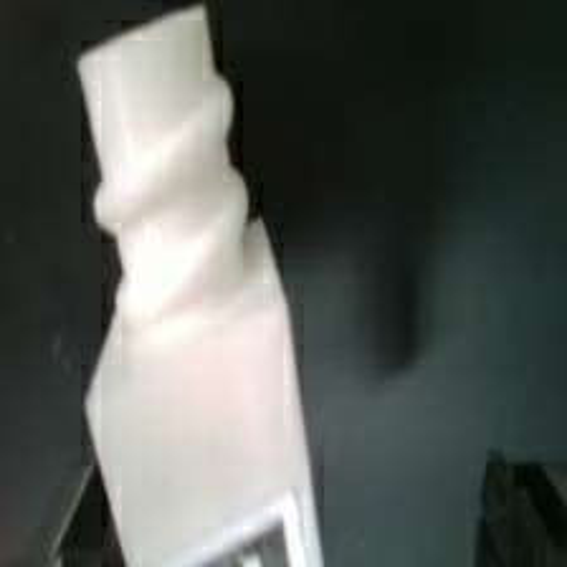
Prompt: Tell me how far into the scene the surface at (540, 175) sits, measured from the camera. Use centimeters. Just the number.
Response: 9.6

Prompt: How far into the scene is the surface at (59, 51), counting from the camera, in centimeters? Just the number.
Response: 7.5

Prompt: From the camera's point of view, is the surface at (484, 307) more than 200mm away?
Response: no

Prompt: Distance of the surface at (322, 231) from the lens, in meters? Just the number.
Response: 0.089

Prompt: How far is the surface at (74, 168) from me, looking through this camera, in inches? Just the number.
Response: 3.1

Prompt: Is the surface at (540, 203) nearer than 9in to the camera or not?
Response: yes

